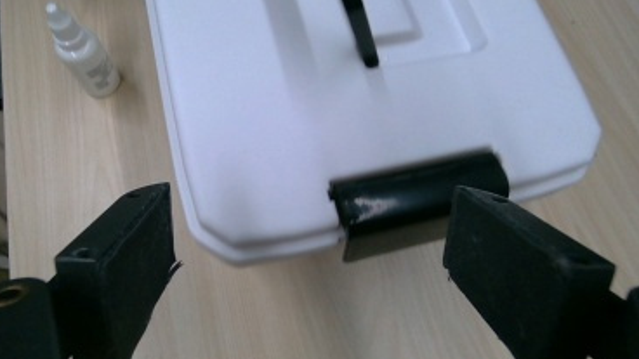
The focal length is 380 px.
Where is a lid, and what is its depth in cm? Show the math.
Pixel: (296, 99)
Edge pixels: (167, 121), (564, 52)
Span in the image = √((564 − 167)² + (121 − 52)²) = 403 px
Actual span ≈ 17.7 cm
Distance from the camera = focal length × actual span ÷ span in the image = 380 × 17.7 ÷ 403 = 16.7 cm
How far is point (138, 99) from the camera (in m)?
0.311
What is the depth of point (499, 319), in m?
0.080
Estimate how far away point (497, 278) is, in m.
0.080
